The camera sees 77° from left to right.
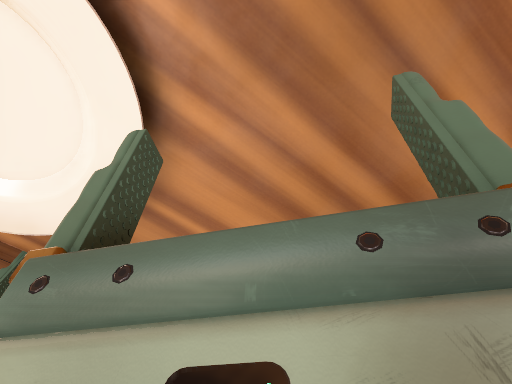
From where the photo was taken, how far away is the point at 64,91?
9.17 inches

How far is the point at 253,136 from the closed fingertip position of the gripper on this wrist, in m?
0.107

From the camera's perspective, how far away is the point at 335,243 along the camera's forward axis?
61 millimetres

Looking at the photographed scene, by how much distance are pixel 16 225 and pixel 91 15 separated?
21.5 centimetres

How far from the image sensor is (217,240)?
69 mm

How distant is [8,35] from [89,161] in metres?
0.095

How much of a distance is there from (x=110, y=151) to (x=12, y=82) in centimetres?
8.0

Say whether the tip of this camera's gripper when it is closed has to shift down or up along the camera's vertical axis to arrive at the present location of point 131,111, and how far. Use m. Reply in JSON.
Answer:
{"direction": "up", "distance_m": 0.024}

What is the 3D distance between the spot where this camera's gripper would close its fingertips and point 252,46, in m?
0.092

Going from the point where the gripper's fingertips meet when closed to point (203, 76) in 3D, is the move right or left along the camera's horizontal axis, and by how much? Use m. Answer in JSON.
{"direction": "left", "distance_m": 0.042}

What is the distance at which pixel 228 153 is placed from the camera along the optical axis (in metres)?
0.266

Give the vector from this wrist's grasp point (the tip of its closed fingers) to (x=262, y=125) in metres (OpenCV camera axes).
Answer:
(0.001, -0.019, 0.100)

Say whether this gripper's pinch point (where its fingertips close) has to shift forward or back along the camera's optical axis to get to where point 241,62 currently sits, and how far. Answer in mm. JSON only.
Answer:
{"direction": "forward", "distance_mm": 72}

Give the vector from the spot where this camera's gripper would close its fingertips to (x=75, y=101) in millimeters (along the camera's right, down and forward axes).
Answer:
(-137, -34, 88)

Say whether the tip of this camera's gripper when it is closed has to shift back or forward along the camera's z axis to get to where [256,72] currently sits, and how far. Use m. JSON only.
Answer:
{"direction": "forward", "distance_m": 0.075}

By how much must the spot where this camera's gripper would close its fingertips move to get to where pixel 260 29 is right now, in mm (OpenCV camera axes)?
(-2, -73, 58)

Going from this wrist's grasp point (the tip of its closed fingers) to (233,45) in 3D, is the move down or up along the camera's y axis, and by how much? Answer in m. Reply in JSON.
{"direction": "up", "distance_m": 0.065}

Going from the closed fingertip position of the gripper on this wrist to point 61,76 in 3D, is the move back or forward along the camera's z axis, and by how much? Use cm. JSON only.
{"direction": "forward", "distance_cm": 7.7}

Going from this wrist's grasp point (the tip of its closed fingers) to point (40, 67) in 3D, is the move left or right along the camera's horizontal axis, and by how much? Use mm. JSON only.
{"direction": "left", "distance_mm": 154}

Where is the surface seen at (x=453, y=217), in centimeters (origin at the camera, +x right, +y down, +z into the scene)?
(3.6, 0.5, 5.9)
